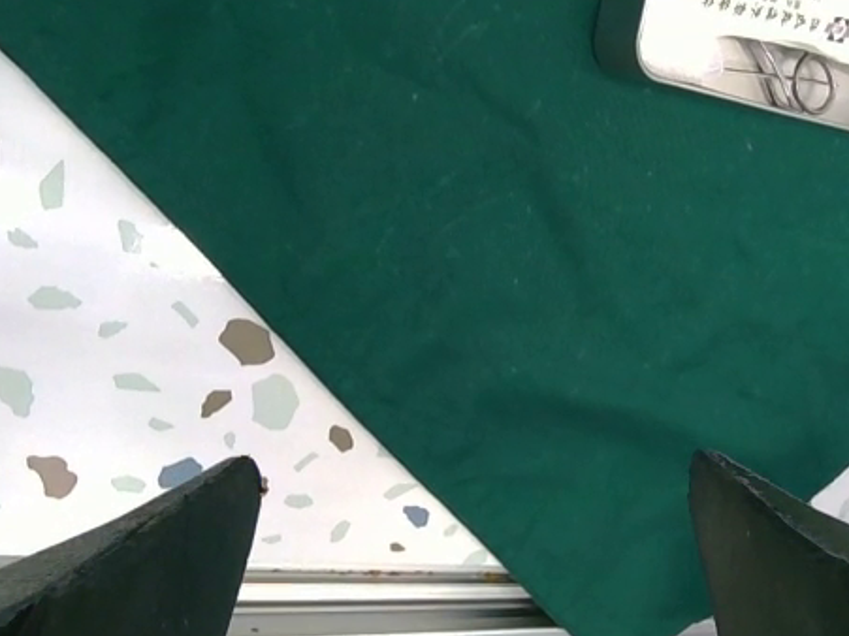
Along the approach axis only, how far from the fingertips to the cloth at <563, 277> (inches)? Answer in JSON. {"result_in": 5.9}
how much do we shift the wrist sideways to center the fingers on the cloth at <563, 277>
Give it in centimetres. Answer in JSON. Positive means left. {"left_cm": -3.0}
